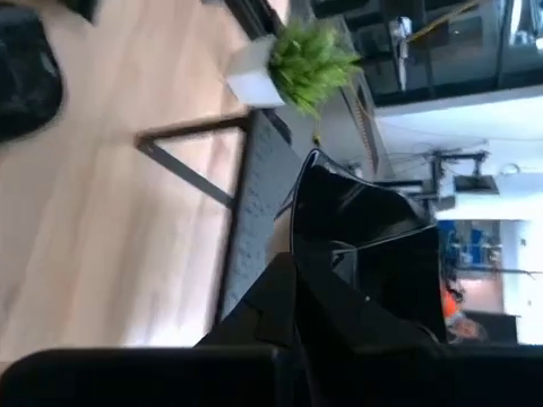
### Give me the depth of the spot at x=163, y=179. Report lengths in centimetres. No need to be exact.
I'd estimate 39 cm.

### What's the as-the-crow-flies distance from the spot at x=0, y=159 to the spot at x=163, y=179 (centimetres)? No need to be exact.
~16 cm

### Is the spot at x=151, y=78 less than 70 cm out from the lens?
Yes.

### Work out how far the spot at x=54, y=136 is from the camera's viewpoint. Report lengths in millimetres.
I'd say 281 mm.

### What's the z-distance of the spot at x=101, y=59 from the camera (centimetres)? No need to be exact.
Estimated at 32 cm.

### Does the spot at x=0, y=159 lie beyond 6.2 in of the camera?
Yes.

